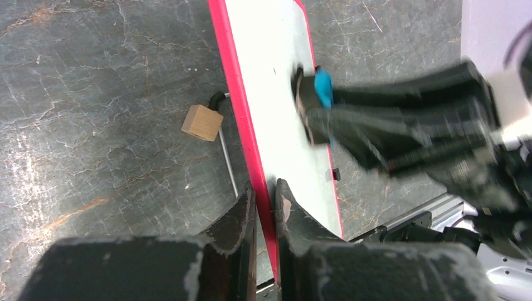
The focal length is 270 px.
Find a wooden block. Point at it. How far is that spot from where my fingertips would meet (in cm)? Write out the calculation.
Where the fingertips would meet: at (266, 185), depth: about 14.9 cm
Wooden block: at (202, 123), depth: about 28.2 cm
Ahead = object depth - fingertip depth = 28.2 - 14.9 = 13.3 cm
Right of the fingertips: about -6.9 cm
Down from the fingertips: about -4.7 cm
Distance = sqrt(ahead^2 + right^2 + down^2) = sqrt(13.3^2 + (-6.9)^2 + (-4.7)^2) = 15.7 cm
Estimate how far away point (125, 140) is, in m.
0.268
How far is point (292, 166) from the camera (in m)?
0.175
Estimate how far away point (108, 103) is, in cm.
25.7
